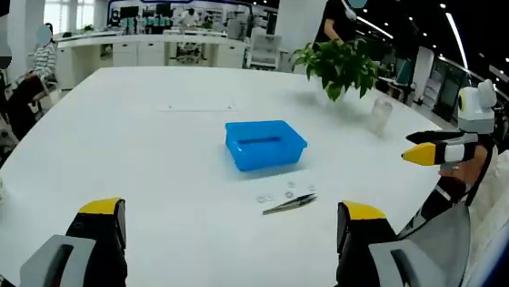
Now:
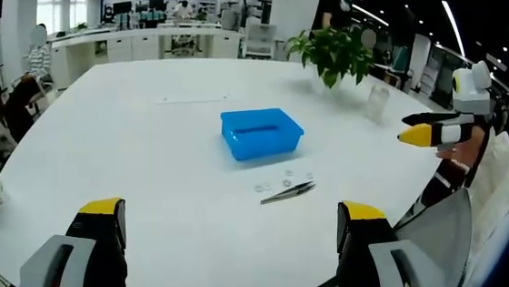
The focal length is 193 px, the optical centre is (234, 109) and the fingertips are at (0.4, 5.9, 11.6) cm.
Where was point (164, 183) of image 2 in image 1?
[166, 190]
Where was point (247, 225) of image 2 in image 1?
[249, 235]
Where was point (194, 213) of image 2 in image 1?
[195, 221]
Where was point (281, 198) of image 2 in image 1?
[283, 209]
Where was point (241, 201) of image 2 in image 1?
[243, 210]
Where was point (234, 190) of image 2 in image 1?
[236, 200]
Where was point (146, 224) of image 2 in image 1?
[147, 228]
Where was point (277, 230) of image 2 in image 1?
[278, 240]
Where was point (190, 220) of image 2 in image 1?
[192, 228]
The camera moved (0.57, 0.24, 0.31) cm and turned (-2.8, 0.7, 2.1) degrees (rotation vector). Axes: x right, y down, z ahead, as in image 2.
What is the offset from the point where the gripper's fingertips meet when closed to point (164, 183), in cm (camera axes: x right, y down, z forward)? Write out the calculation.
Match in image 1: (166, 190)
Lens distortion: too large to triangulate
Depth ≈ 30.9 cm
Right of the camera ≈ -12.5 cm
Down from the camera ≈ 13.2 cm
Offset = (right, down, depth) − fingertips = (-12.5, 13.2, 30.9) − (0.4, 5.9, 11.6) = (-12.9, 7.3, 19.3) cm
Between the fingers? no
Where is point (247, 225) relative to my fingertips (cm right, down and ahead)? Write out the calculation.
Match in image 1: (249, 235)
Lens distortion: too large to triangulate
Depth ≈ 25.5 cm
Right of the camera ≈ 2.1 cm
Down from the camera ≈ 17.7 cm
Offset = (right, down, depth) − fingertips = (2.1, 17.7, 25.5) − (0.4, 5.9, 11.6) = (1.7, 11.8, 13.9) cm
Between the fingers? no
